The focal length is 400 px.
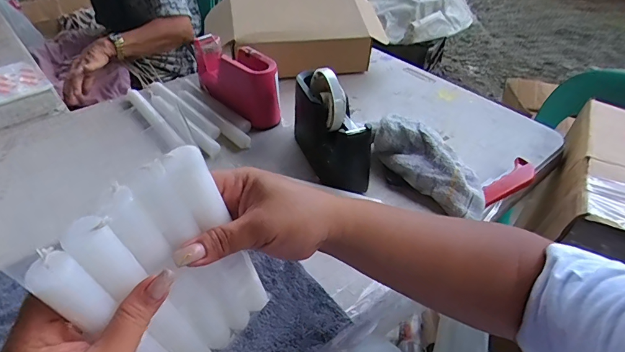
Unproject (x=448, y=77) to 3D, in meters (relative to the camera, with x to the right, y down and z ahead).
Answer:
(0.870, -0.632, 2.544)

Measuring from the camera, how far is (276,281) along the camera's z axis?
430 millimetres

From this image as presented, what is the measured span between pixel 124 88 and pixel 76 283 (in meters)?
1.077

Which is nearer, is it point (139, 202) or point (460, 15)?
point (139, 202)

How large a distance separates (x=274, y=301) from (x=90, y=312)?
0.221 meters

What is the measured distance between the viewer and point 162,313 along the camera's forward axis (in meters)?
0.277

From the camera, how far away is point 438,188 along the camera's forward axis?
0.522 metres

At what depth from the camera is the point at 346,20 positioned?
32.14 inches

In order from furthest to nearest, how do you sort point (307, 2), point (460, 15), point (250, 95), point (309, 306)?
point (460, 15) > point (307, 2) > point (250, 95) > point (309, 306)

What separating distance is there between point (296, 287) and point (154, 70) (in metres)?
1.010

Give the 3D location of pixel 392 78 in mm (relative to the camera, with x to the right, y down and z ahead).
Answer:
(160, -195, 796)

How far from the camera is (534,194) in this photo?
758 millimetres

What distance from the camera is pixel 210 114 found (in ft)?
2.172

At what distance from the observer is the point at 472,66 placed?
2640mm

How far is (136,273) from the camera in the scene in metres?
0.239

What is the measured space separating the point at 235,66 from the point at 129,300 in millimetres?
465

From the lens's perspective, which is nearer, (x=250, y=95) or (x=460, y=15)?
(x=250, y=95)

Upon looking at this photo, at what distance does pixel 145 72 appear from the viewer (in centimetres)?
119.3

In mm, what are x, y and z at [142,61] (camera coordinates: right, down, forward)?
(-511, -345, 1201)

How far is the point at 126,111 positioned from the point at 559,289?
0.660 metres

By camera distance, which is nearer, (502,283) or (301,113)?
(502,283)

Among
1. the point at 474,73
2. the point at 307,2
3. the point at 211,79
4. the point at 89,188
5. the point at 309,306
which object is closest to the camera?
the point at 309,306

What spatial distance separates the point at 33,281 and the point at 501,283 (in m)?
0.307
